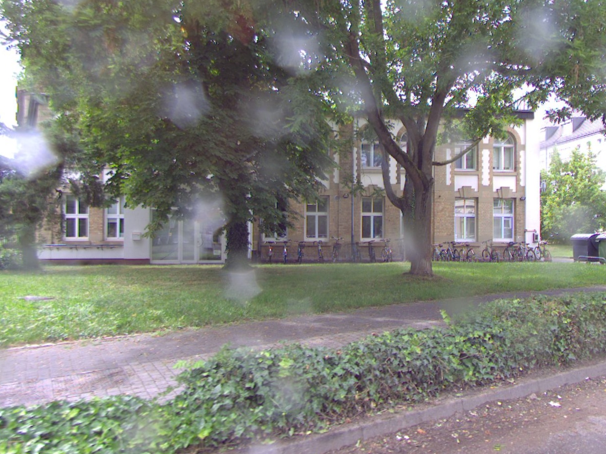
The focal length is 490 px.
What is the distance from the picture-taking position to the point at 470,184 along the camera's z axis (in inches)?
988

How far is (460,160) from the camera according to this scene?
83.6ft

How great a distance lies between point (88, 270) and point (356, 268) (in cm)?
838

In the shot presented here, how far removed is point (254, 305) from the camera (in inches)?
321

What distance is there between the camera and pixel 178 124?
1223 cm

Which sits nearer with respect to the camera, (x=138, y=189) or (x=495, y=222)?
(x=138, y=189)

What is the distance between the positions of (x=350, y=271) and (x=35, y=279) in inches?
329

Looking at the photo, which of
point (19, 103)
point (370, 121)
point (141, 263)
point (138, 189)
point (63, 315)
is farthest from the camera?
point (19, 103)

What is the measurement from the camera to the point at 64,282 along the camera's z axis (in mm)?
12884

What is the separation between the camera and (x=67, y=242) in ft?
78.6

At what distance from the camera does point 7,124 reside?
745 inches

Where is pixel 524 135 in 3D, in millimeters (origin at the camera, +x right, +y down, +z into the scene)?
(11826, -4701, 25164)

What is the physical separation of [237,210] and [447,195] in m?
16.1

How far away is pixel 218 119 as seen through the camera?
12.9 metres

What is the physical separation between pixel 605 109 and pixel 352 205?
18742 millimetres

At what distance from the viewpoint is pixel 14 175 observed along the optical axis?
58.1 feet

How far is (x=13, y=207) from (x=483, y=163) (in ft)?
69.4

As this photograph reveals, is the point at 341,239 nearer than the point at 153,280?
No

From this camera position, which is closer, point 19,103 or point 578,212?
point 578,212

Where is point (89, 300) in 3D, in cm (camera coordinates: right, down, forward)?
(-379, 126, 898)

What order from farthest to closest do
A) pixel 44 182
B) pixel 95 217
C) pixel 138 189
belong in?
pixel 95 217 > pixel 44 182 > pixel 138 189

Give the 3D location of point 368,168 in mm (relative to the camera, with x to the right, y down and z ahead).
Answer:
(3415, -2919, 25010)

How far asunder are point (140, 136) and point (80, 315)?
509 centimetres
